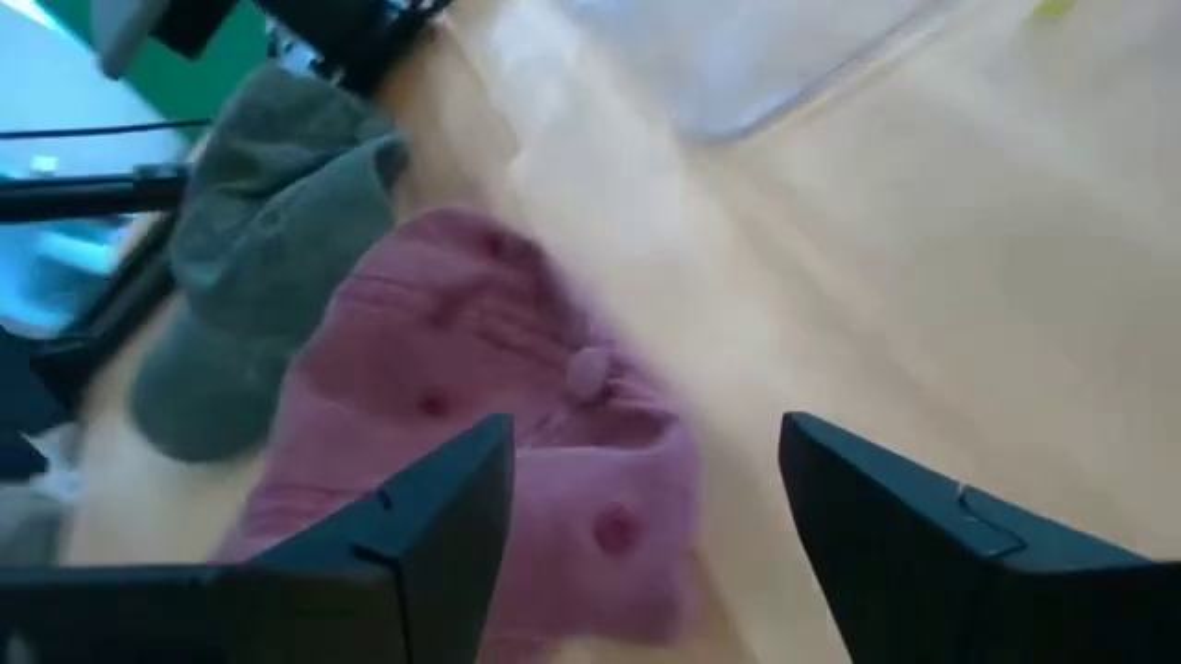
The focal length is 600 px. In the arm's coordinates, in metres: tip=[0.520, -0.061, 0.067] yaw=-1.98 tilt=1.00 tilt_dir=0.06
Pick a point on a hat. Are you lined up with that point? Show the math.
Hat: at (526, 508)
Where the gripper would land if lowered vertically: (792, 504)
Error right in the picture ≈ -0.052 m
Error up in the picture ≈ -0.004 m
Picture right, in the arm's axes = (cos(yaw), sin(yaw)) = (cos(-1.98), sin(-1.98)) = (-0.398, -0.917)
Picture up, in the arm's axes = (-sin(yaw), cos(yaw)) = (0.917, -0.398)
Move = error right * picture right + error up * picture up = -0.052 * (-0.398, -0.917) + (-0.004) * (0.917, -0.398) = (0.017, 0.049) m
Target = tip + move = (0.520, -0.061) + (0.017, 0.049) = (0.537, -0.012) m
Length of the move = sqrt(0.017^2 + 0.049^2) = 0.052 m
Lined up (within 0.02 m)? 0.052 >= 0.02, so no
